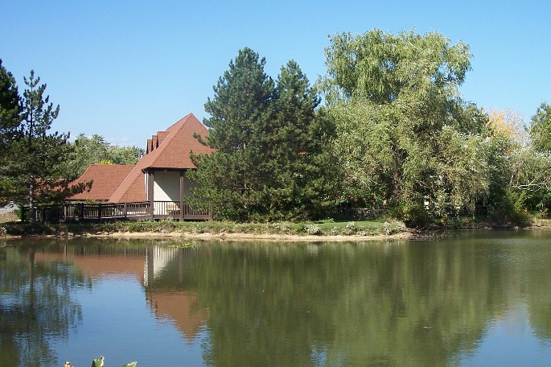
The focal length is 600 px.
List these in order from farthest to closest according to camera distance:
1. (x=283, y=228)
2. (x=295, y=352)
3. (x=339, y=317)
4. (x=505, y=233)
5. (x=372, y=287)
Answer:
(x=505, y=233), (x=283, y=228), (x=372, y=287), (x=339, y=317), (x=295, y=352)

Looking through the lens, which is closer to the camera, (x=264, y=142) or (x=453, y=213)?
(x=264, y=142)

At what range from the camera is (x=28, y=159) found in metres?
28.7

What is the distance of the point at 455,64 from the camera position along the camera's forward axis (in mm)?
34406

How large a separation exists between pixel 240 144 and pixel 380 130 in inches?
300

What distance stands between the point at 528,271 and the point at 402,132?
14.6 meters

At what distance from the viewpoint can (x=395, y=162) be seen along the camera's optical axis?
1329 inches

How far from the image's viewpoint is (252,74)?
31469 mm

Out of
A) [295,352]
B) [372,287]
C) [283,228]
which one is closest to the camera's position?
[295,352]

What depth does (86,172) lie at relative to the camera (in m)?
42.7

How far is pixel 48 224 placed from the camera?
102 ft

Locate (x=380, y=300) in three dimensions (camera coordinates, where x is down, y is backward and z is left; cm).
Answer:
(285, -1454, -255)

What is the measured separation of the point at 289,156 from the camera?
103 ft

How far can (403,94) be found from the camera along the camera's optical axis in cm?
3394

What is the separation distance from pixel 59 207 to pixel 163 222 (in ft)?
20.1

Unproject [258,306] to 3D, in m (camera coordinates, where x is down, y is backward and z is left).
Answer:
(2.84, -13.83, 0.39)

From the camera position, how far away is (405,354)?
393 inches

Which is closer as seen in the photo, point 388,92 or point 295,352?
point 295,352

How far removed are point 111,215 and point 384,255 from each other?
17073 millimetres

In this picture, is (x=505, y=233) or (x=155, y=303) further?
(x=505, y=233)

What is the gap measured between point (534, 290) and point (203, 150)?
23327 mm

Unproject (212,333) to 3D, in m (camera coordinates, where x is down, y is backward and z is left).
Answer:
(2.86, -11.38, 1.20)

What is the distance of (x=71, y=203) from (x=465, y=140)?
2309 cm
